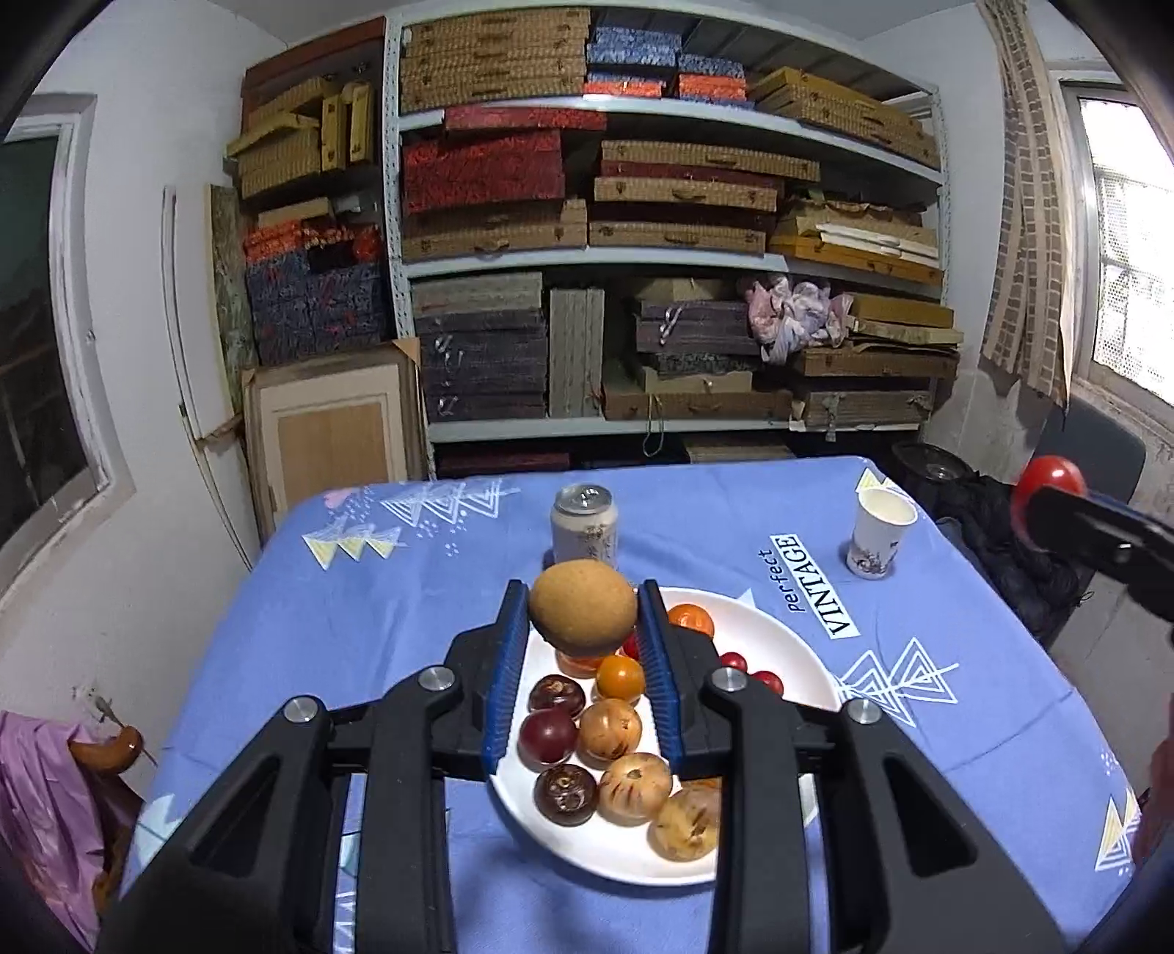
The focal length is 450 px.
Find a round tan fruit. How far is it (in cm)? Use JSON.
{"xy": [584, 606], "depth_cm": 11.2}
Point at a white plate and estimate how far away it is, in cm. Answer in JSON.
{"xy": [778, 646], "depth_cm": 33.6}
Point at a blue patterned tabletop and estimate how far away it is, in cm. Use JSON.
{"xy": [381, 632], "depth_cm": 39.0}
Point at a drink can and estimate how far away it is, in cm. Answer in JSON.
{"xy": [584, 523], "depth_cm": 41.5}
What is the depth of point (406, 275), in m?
1.169
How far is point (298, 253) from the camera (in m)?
1.145
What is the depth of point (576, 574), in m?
0.117
